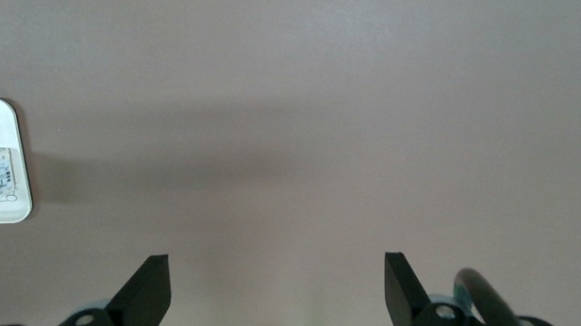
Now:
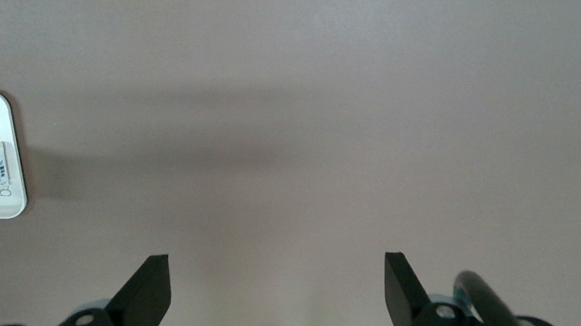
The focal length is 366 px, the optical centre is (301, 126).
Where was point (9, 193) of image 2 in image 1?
[15, 198]
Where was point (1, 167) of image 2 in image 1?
[7, 172]
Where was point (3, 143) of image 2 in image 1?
[9, 149]
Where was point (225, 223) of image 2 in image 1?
[225, 223]
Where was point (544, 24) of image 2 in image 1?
[527, 20]
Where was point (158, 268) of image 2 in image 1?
on the gripper
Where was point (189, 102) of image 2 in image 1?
[187, 105]
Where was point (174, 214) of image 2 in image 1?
[174, 215]
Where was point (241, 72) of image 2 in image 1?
[237, 74]
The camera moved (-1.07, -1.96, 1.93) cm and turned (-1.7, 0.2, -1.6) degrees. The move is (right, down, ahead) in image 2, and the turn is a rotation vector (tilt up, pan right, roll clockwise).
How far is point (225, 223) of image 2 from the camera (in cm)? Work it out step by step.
Same point in image 1: (225, 223)
Lens distortion: small
Without the rotation = (225, 223) rotated by (1.7, -0.2, 1.6) degrees = (222, 209)
Shift in y = 209 - 223 = -14 px
Pixels from centre = 209 - 126 = 83 px
Depth = (focal length * move down - pixels from centre * move ahead) / shift = (366 * (-1.96) - 83 * 1.93) / (-14) = (-717.36 - 160.19) / (-14) = -877.55 / (-14) = 62.7 cm
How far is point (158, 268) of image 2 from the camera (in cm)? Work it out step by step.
Same point in image 1: it moves with the camera, so can't triangulate
Depth by eye ≈ 13.8 cm
